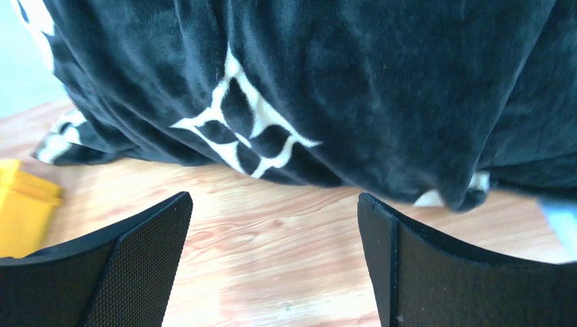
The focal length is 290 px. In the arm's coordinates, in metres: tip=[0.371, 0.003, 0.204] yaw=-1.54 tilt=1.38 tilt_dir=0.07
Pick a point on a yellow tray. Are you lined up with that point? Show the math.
Yellow tray: at (30, 200)
Going straight down, the gripper lands at: (315, 265)
Offset right in the image: about -0.361 m
Offset up in the image: about 0.083 m
Image right, in the arm's axes = (cos(yaw), sin(yaw)) = (cos(-1.54), sin(-1.54)) = (0.031, -1.000)
Image up, in the arm's axes = (-sin(yaw), cos(yaw)) = (1.000, 0.031)
Move = offset right * image right + offset up * image up = -0.361 * (0.031, -1.000) + 0.083 * (1.000, 0.031) = (0.072, 0.364) m
Target = tip + move = (0.371, 0.003) + (0.072, 0.364) = (0.443, 0.367) m
Distance to move = sqrt(0.072^2 + 0.364^2) = 0.371 m
Lined up (within 0.02 m)? 0.371 >= 0.02, so no
